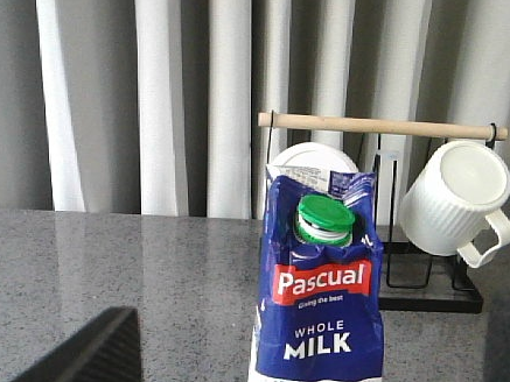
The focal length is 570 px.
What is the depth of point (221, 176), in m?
0.72
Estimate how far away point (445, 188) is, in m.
0.50
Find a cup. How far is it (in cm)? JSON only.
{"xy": [460, 190], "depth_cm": 50.5}
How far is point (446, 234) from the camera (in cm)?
53.7
